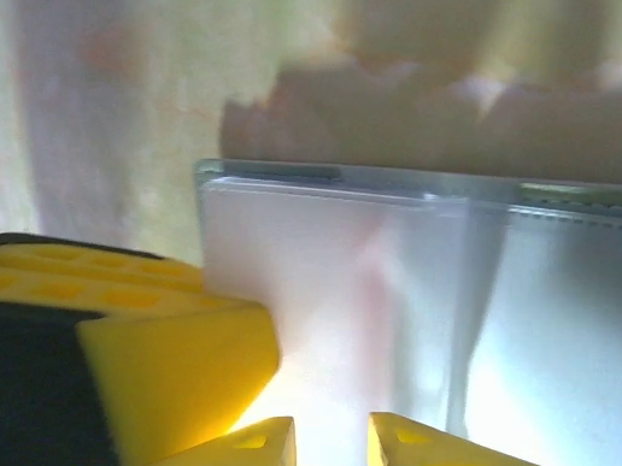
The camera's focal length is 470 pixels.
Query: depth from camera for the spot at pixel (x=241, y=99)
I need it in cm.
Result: 13.8 cm
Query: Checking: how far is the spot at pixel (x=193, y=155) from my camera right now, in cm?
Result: 16.3 cm
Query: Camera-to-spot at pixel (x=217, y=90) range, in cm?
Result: 14.5 cm
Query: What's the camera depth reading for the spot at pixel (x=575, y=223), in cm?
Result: 7.3 cm
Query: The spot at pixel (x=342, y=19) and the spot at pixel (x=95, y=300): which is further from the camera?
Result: the spot at pixel (x=342, y=19)
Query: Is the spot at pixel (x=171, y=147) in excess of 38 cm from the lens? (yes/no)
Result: no
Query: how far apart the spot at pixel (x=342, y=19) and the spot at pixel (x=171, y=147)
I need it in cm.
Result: 8.8 cm
